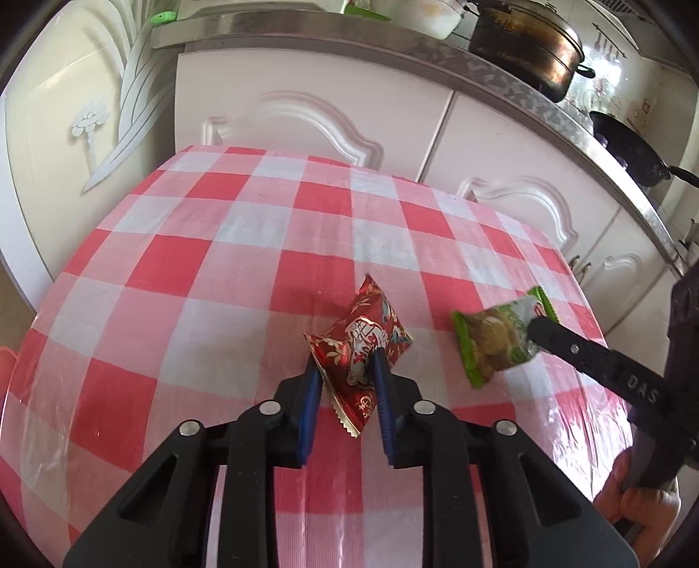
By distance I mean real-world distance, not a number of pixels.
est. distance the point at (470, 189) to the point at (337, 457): 15.3 inches
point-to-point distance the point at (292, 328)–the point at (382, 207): 6.8 inches
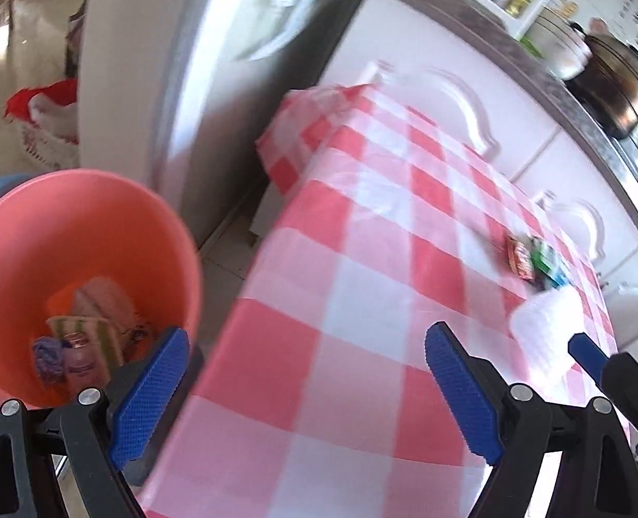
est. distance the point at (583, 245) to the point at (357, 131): 24.2 inches
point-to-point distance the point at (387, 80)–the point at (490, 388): 20.7 inches
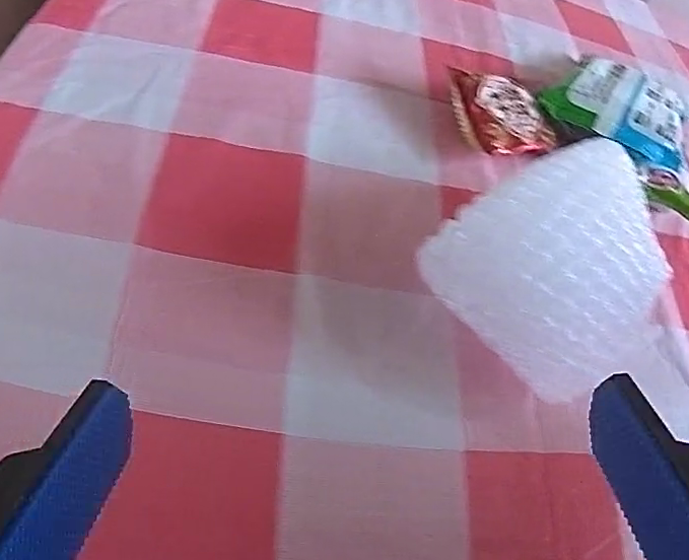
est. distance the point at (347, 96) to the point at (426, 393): 5.6 inches
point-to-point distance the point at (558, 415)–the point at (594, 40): 11.5 inches
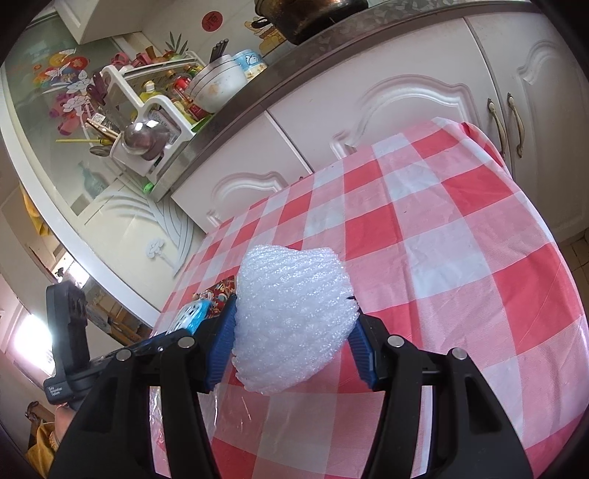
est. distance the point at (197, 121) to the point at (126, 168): 12.9 inches
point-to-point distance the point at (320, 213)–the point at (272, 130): 8.6 inches
